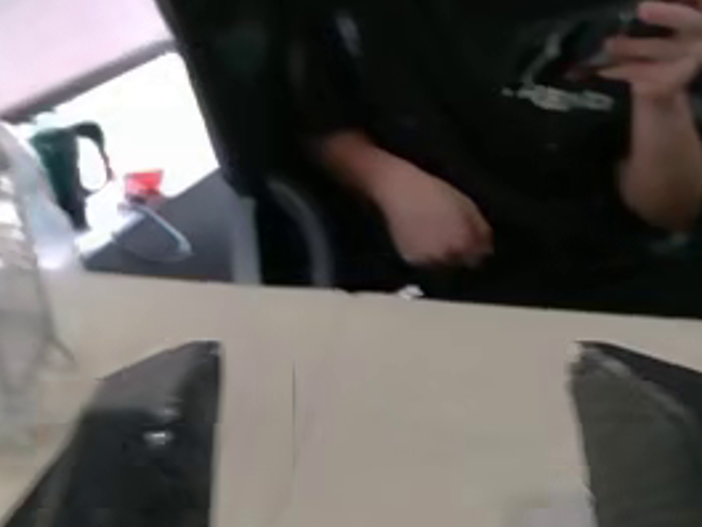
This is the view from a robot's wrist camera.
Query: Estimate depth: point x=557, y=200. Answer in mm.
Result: I'd say 1057 mm.
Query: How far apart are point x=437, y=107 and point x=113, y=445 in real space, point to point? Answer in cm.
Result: About 98 cm.
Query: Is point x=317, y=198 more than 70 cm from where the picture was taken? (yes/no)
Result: yes
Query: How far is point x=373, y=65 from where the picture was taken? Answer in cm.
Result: Depth: 105 cm.
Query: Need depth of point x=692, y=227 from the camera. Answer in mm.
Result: Roughly 1096 mm from the viewpoint.
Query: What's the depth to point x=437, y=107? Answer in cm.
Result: It's about 104 cm away.
